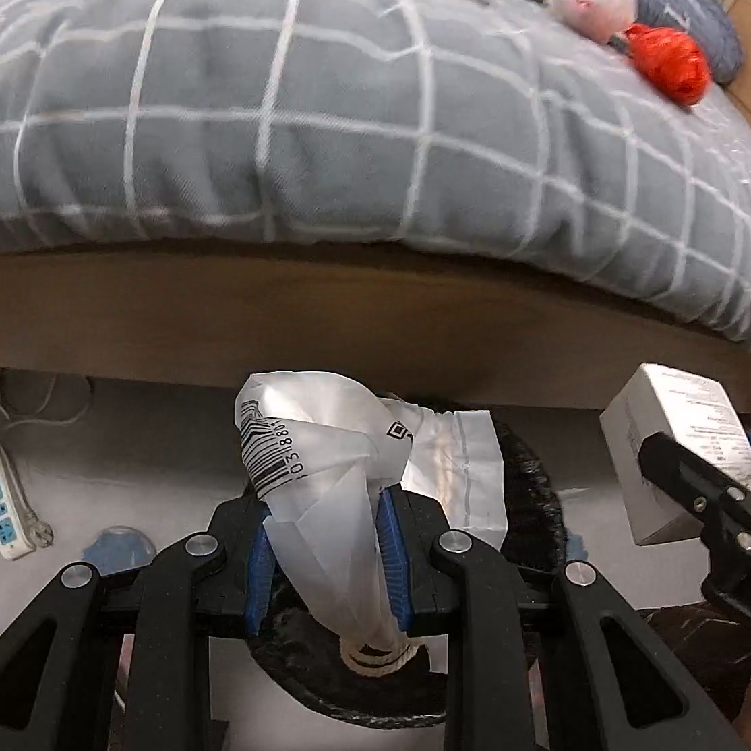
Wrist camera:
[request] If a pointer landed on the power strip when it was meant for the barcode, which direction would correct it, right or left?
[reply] right
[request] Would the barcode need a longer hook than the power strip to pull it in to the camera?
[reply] no
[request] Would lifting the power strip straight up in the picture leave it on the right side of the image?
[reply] no
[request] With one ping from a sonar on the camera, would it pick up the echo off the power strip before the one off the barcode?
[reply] no
